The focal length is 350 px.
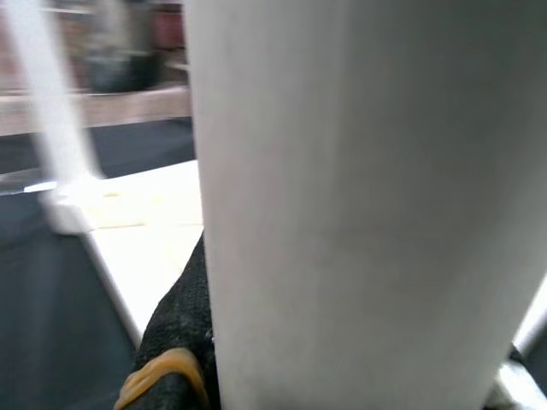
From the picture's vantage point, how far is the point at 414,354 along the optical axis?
0.187 feet

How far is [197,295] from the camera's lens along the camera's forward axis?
66 millimetres

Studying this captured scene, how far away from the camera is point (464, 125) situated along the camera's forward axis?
4.2 centimetres

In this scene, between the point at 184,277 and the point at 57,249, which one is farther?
the point at 57,249

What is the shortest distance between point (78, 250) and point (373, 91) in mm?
317

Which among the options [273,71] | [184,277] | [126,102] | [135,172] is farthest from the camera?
[126,102]

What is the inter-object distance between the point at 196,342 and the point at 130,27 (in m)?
1.074

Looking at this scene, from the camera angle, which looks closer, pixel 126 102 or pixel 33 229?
pixel 33 229

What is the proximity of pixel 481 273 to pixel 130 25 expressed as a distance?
1095 millimetres

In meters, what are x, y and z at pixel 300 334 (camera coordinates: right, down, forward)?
(0.005, 0.022, 0.058)

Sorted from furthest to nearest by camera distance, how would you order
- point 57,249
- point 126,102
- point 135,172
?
point 126,102 > point 135,172 > point 57,249

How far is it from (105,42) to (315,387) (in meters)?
1.056

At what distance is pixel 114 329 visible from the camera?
22.5 centimetres

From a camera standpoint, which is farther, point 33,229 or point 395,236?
point 33,229

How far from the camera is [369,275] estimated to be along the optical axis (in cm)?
5.1

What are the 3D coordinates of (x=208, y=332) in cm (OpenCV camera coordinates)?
(-1.2, 2.5, 6.5)

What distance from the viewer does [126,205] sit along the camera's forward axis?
330 millimetres

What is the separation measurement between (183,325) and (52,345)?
20.1 centimetres

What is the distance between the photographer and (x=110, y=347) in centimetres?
21.3

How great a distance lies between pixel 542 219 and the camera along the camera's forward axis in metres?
0.048

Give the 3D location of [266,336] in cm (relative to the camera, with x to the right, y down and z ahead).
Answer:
(-0.1, 2.4, 6.0)

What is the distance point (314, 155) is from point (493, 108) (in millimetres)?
22

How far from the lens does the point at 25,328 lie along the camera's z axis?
0.223 metres
